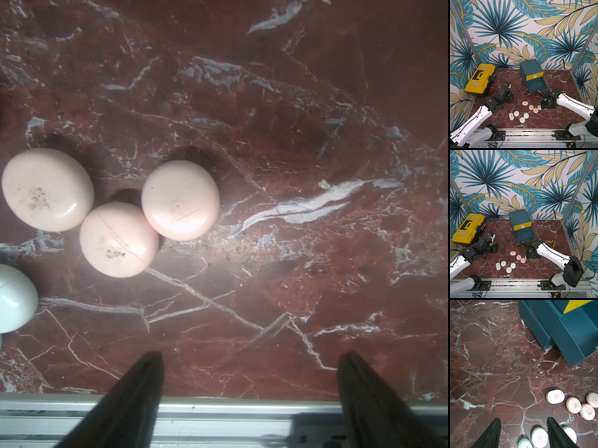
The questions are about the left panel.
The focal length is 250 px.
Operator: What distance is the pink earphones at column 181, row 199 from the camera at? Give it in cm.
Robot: Somewhere near 15.9 cm.
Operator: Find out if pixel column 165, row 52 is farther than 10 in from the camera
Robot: no
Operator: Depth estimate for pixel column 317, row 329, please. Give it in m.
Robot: 0.212 m from the camera.
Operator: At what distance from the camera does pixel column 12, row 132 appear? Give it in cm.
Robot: Approximately 17.3 cm.
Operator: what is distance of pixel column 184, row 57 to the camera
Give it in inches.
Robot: Pixel column 184, row 57 sits about 6.0 in away.
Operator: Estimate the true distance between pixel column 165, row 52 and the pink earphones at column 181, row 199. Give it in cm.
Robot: The distance is about 8.1 cm.
